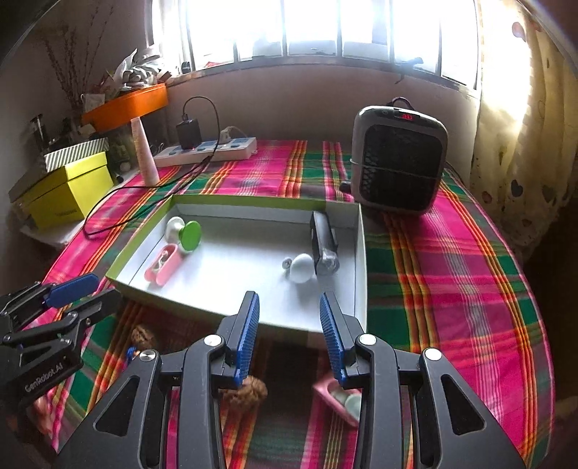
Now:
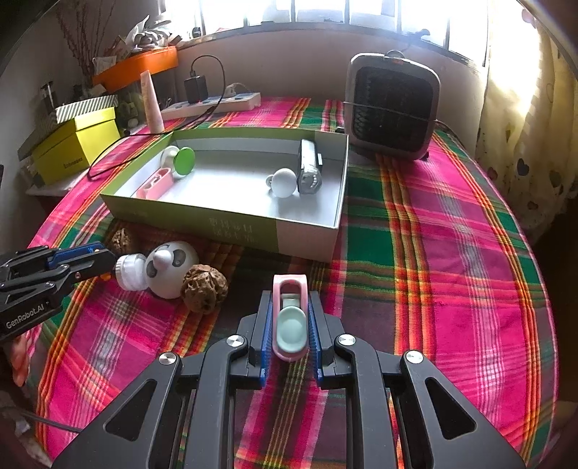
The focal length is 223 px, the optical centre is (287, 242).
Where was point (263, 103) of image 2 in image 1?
[259, 149]
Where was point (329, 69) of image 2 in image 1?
[323, 107]
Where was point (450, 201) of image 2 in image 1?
[456, 258]
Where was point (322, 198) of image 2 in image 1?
[340, 279]
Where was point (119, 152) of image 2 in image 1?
[115, 206]
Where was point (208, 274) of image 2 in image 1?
[251, 386]
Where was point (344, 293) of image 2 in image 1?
hidden
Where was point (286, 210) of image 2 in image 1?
[306, 298]
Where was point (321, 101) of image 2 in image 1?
[318, 143]
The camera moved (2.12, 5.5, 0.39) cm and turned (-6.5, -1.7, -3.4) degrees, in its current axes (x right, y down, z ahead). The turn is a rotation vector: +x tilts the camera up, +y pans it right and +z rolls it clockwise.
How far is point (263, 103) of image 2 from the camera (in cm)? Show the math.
Same point in image 1: (259, 149)
Lens distortion: too large to triangulate
Depth ≈ 43.3 cm
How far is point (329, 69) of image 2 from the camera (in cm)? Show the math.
Same point in image 1: (323, 107)
Lens distortion: too large to triangulate
Depth ≈ 44.1 cm
